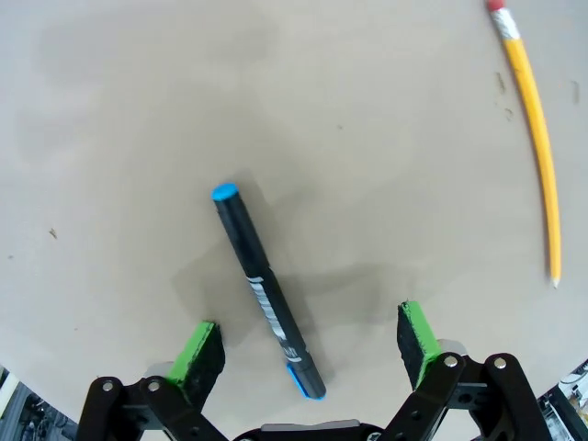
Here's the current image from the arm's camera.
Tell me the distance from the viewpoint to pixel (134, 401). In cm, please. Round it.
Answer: 9
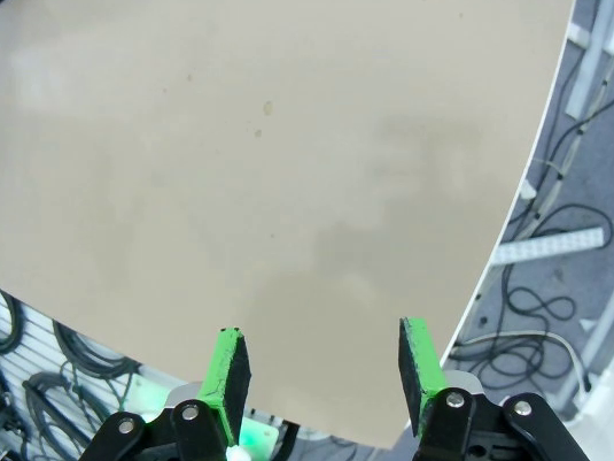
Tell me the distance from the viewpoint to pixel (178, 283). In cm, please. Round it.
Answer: 38
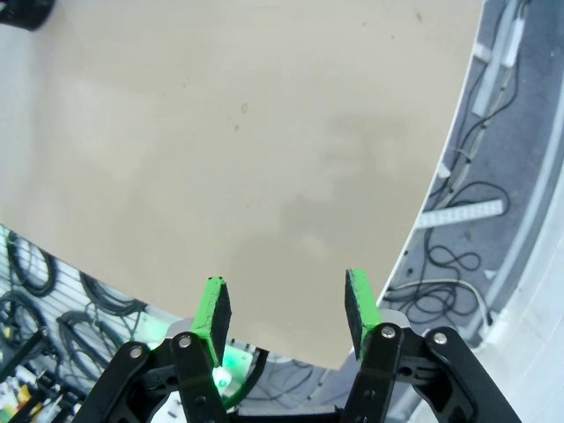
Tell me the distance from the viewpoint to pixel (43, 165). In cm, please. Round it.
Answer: 38
